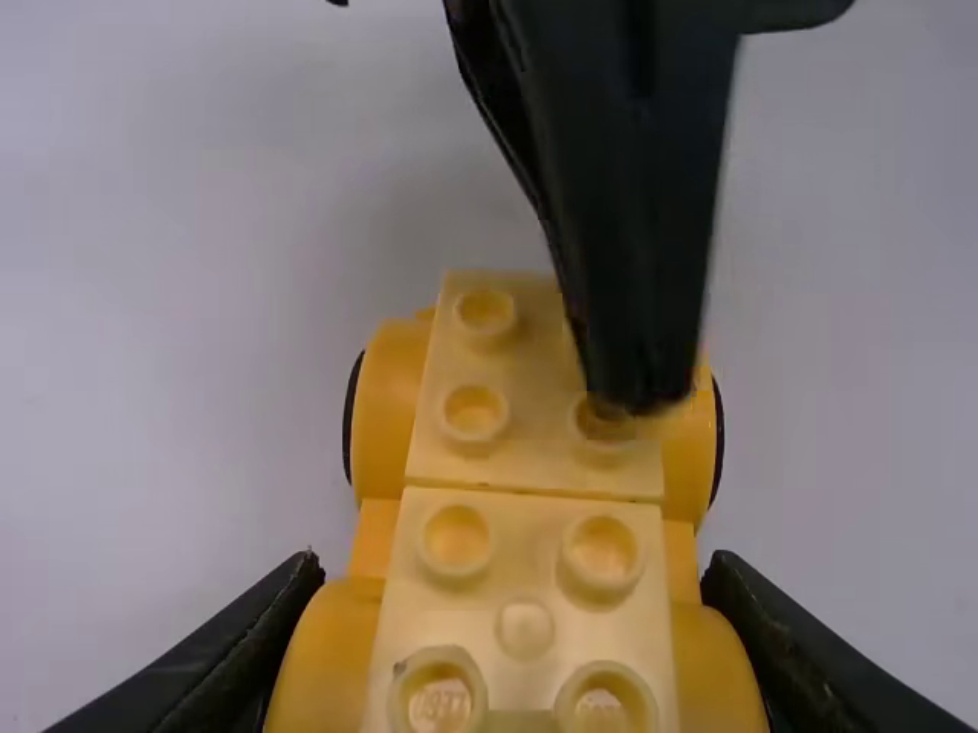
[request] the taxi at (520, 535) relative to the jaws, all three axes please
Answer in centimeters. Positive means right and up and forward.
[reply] (0.2, 2.7, -1.8)
